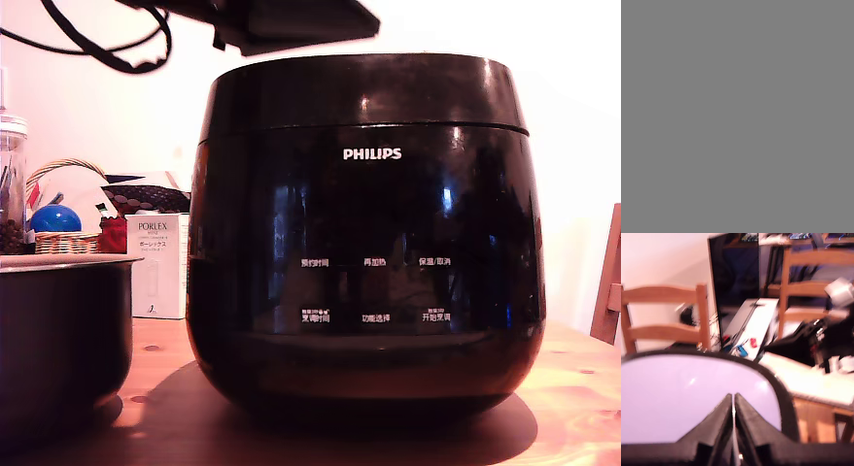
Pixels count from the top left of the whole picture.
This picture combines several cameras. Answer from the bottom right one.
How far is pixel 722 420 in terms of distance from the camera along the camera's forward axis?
0.314ft

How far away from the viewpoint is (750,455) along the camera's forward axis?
8.3 centimetres

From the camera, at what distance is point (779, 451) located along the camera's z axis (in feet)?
0.181

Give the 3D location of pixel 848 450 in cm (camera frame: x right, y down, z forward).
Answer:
(2.7, 2.5, 5.6)

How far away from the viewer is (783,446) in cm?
5.7

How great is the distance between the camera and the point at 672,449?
0.182ft

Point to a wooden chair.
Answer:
[661,316]

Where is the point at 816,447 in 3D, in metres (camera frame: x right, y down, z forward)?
(0.020, 0.024, 0.057)

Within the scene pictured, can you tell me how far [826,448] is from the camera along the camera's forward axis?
0.185ft

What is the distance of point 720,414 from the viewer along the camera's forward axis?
102mm

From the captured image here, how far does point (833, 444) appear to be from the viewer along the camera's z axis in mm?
58
